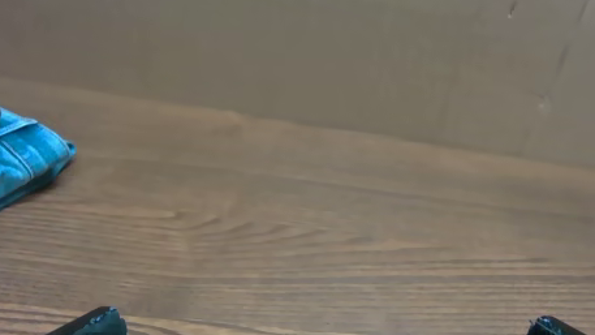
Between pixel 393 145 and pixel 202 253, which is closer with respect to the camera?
pixel 202 253

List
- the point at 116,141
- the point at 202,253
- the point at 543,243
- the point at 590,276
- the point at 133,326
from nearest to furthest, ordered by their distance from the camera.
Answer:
the point at 133,326 → the point at 202,253 → the point at 590,276 → the point at 543,243 → the point at 116,141

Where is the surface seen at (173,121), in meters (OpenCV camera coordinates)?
(-0.157, -0.058, 0.556)

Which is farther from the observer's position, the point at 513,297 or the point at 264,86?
the point at 264,86

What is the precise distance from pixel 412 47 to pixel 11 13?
20.12 inches

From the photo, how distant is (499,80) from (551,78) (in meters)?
0.078

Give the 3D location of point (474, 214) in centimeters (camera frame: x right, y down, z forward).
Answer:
(20.2, 5.3, 46.7)

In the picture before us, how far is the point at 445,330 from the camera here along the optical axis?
312mm

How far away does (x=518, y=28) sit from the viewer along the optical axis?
555mm

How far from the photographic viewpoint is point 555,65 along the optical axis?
57.9 cm

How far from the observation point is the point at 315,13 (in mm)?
551

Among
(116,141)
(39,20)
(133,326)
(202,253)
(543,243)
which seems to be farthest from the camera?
(39,20)

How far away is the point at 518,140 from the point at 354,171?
0.983ft

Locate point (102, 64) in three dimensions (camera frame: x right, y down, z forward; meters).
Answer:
(-0.257, -0.136, 0.584)

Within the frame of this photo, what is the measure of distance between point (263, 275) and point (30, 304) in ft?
0.516

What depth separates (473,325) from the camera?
321 mm

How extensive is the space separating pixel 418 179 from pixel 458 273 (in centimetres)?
16.9

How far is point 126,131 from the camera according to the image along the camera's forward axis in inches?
20.28

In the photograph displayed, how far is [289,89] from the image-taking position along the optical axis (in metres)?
0.597

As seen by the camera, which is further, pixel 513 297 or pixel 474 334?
pixel 513 297

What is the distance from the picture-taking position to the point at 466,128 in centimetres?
62.3

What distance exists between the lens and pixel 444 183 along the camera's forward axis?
0.523 metres

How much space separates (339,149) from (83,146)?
298mm
